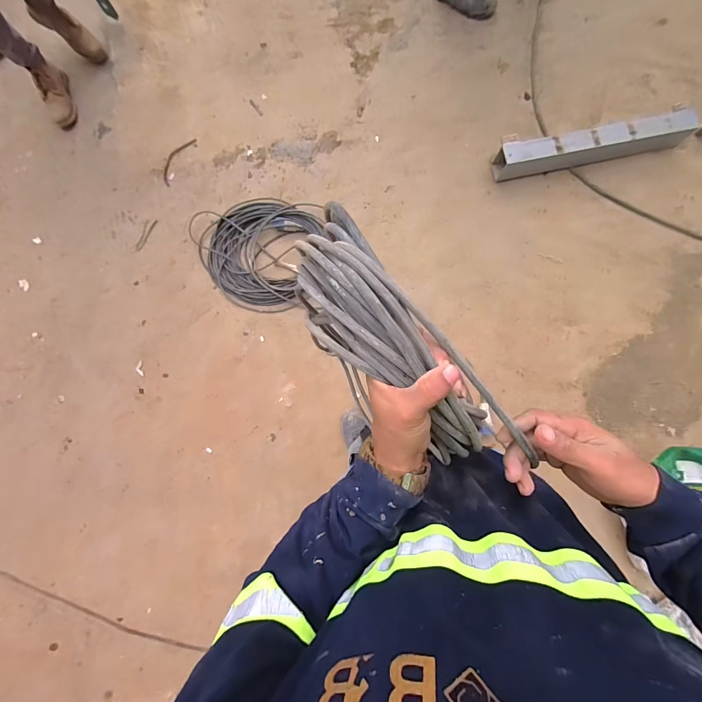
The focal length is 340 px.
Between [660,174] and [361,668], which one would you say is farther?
[660,174]

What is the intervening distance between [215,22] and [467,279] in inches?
61.21

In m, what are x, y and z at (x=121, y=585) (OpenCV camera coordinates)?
(-0.874, 0.891, 1.305)

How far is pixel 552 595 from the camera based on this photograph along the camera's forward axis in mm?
219

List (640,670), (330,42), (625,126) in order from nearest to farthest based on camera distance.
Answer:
(640,670) → (625,126) → (330,42)

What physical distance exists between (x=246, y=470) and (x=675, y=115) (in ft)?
7.000

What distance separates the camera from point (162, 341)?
1.418 m

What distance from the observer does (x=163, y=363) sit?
1.418 meters

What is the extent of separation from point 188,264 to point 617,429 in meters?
1.819

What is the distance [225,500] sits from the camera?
53.48 inches

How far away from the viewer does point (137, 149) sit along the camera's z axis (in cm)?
148.3

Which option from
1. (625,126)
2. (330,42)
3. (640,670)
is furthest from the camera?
(330,42)

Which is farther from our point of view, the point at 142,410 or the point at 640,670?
the point at 142,410

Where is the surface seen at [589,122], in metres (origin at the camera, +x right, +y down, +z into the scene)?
(0.976, -0.933, 1.404)

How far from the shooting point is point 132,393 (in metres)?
1.388

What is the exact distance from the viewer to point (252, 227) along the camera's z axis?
55.72 inches

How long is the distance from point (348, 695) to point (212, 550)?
1413 millimetres

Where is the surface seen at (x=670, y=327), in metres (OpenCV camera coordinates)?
(1.233, -0.090, 1.324)

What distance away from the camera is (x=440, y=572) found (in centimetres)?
24.4

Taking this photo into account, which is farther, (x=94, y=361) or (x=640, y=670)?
(x=94, y=361)

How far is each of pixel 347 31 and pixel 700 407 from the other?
82.40 inches

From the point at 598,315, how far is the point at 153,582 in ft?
6.655

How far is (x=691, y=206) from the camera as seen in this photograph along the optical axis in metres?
1.387
